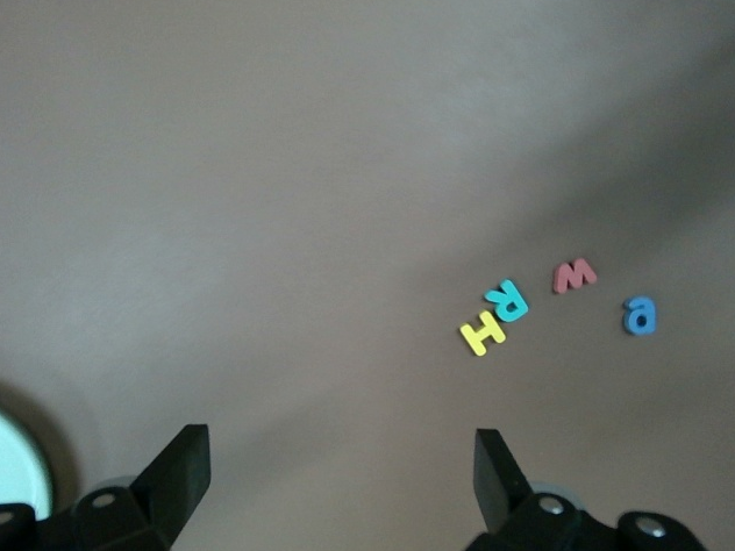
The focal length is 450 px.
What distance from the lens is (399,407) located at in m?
0.403

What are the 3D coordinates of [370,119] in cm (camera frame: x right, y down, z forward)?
(0.2, -12.8, 37.1)

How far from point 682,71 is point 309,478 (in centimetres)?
47.7

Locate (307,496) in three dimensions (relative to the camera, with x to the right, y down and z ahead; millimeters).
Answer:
(-55, 205, 412)

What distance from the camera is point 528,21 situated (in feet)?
1.195

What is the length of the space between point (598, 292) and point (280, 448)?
316 mm

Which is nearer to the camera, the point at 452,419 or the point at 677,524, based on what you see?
the point at 677,524

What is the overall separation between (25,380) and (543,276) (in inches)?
18.20

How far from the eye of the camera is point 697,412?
16.19 inches

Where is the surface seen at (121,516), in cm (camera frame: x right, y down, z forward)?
(-5.4, 5.3, 9.8)

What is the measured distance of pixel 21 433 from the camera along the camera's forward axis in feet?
1.238

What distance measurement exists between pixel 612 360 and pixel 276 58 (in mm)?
390

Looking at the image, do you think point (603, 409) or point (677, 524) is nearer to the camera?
point (677, 524)

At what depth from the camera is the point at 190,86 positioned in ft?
1.198

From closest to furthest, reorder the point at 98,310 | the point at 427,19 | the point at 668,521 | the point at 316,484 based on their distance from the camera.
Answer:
the point at 668,521
the point at 427,19
the point at 98,310
the point at 316,484

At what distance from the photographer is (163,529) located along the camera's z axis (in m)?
0.121

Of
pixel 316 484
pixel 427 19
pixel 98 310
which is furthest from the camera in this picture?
pixel 316 484

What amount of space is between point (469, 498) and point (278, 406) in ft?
0.649

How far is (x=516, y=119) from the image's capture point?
374mm

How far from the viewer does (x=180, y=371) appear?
39.4 centimetres

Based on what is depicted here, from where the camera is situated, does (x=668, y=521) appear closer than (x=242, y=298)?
Yes

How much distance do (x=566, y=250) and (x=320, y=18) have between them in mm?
281

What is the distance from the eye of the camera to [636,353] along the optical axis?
0.402m
